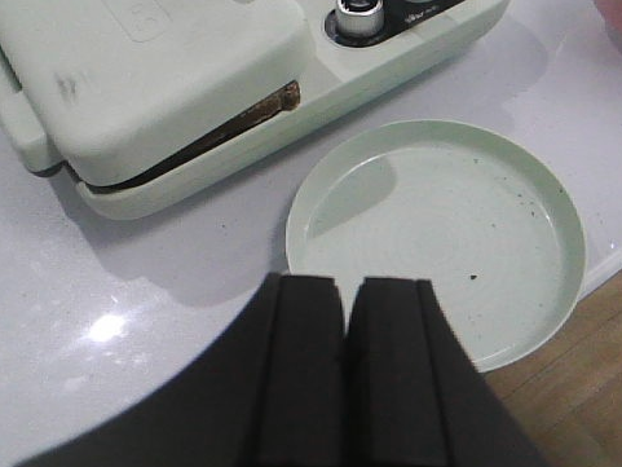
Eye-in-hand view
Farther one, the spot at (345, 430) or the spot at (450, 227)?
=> The spot at (450, 227)
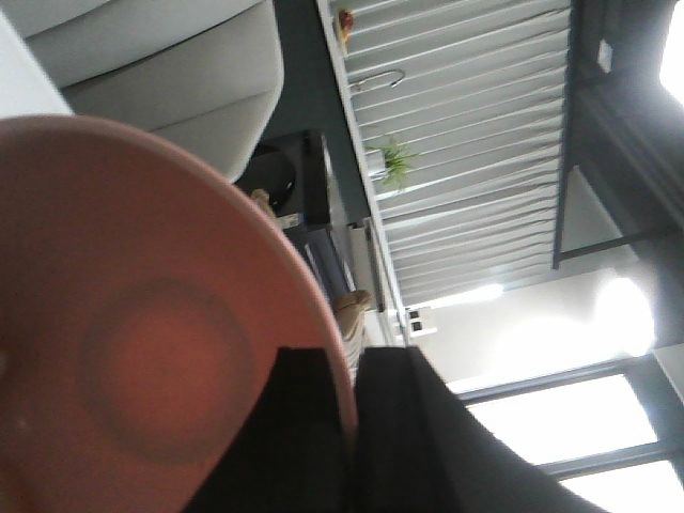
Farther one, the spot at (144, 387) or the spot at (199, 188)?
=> The spot at (144, 387)
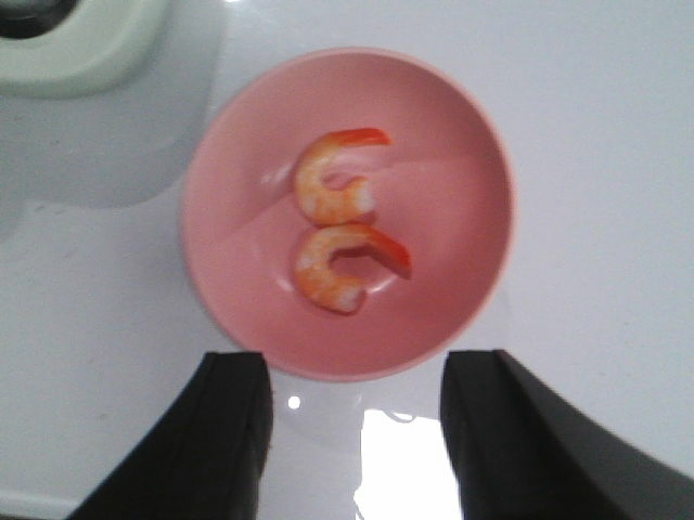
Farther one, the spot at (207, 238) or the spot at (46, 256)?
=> The spot at (46, 256)
